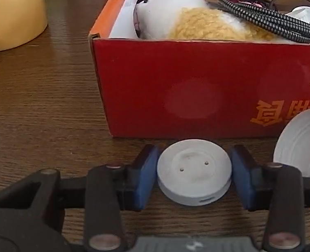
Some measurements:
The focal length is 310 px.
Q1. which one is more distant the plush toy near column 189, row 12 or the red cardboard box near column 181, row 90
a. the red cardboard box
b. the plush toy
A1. b

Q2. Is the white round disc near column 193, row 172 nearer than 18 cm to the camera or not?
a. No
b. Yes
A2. b

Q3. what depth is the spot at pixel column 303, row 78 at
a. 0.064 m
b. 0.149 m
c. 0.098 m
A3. b

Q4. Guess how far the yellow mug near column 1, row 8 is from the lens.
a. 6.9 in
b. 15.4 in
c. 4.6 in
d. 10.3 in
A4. d

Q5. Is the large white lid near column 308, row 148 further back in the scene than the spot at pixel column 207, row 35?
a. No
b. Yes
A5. a

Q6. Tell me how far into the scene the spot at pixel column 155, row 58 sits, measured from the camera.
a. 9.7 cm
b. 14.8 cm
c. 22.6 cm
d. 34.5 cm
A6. b

